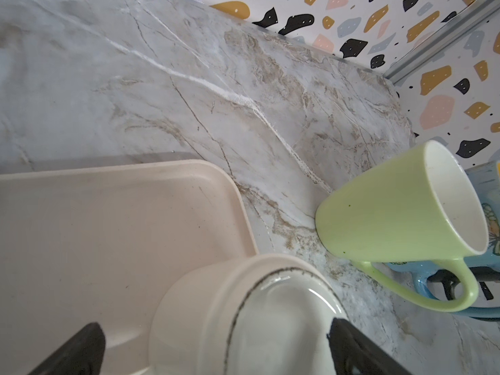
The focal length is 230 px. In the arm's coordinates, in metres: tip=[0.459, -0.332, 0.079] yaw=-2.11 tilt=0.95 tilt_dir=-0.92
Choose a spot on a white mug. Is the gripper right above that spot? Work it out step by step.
White mug: pixel (243, 317)
Where the gripper would land: (218, 333)
Offset right in the image ≈ -0.002 m
Offset up in the image ≈ 0.007 m
Image right, in the arm's axes = (cos(yaw), sin(yaw)) = (cos(-2.11), sin(-2.11)) = (-0.513, -0.858)
Image up, in the arm's axes = (-sin(yaw), cos(yaw)) = (0.858, -0.513)
Move = offset right × image right + offset up × image up = -0.002 × (-0.513, -0.858) + 0.007 × (0.858, -0.513) = (0.007, -0.002) m
Goal = tip + move = (0.459, -0.332) + (0.007, -0.002) = (0.466, -0.334) m
Length of the move = √(0.007² + (-0.002)²) = 0.007 m
Lined up (within 0.02 m)? 0.007 < 0.02, so yes
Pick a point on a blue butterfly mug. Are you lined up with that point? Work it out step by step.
Blue butterfly mug: pixel (485, 174)
Where the gripper would land: (218, 333)
Offset right in the image ≈ 0.228 m
Offset up in the image ≈ 0.106 m
Image right, in the arm's axes = (cos(yaw), sin(yaw)) = (cos(-2.11), sin(-2.11)) = (-0.513, -0.858)
Image up, in the arm's axes = (-sin(yaw), cos(yaw)) = (0.858, -0.513)
Move = offset right × image right + offset up × image up = 0.228 × (-0.513, -0.858) + 0.106 × (0.858, -0.513) = (-0.026, -0.250) m
Goal = tip + move = (0.459, -0.332) + (-0.026, -0.250) = (0.433, -0.582) m
Length of the move = √((-0.026)² + (-0.250)²) = 0.251 m
Lined up (within 0.02 m)? 0.251 ≥ 0.02, so no
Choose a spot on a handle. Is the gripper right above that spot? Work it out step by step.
Handle: pixel (454, 265)
Where the gripper would land: (218, 333)
Offset right in the image ≈ 0.167 m
Offset up in the image ≈ 0.034 m
Image right, in the arm's axes = (cos(yaw), sin(yaw)) = (cos(-2.11), sin(-2.11)) = (-0.513, -0.858)
Image up, in the arm's axes = (-sin(yaw), cos(yaw)) = (0.858, -0.513)
Move = offset right × image right + offset up × image up = 0.167 × (-0.513, -0.858) + 0.034 × (0.858, -0.513) = (-0.056, -0.161) m
Goal = tip + move = (0.459, -0.332) + (-0.056, -0.161) = (0.403, -0.493) m
Length of the move = √((-0.056)² + (-0.161)²) = 0.170 m
Lined up (within 0.02 m)? 0.170 ≥ 0.02, so no
